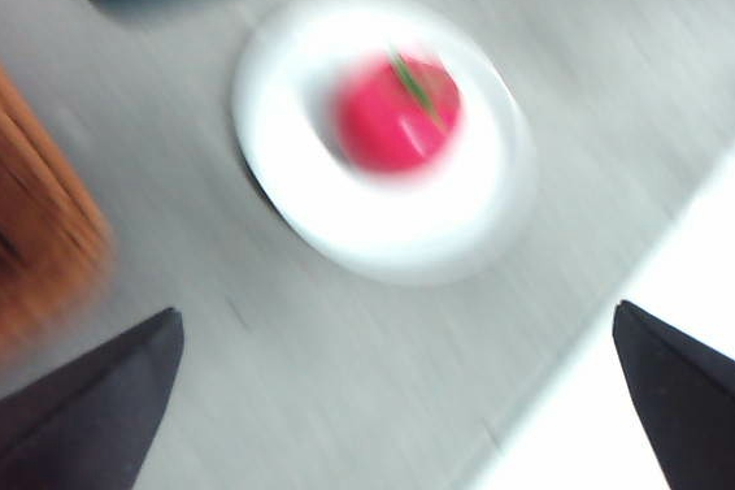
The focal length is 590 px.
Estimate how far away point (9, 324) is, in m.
0.218
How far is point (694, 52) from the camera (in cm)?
52.9
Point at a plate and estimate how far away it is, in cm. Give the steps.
Location: (426, 226)
Endpoints: (301, 0), (466, 274)
Size in the image = √((466 - 301)² + (274 - 0)²) = 320 px
Actual size ≈ 21.0 cm
Distance = focal length × actual size / size in the image = 590 × 21.0 / 320 = 38.7 cm
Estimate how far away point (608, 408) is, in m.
0.368
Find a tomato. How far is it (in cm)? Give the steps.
Location: (398, 103)
Endpoints: (335, 111), (459, 111)
Size in the image = 459 - 335 = 124 px
Actual size ≈ 7.3 cm
Distance = focal length × actual size / size in the image = 590 × 7.3 / 124 = 34.7 cm
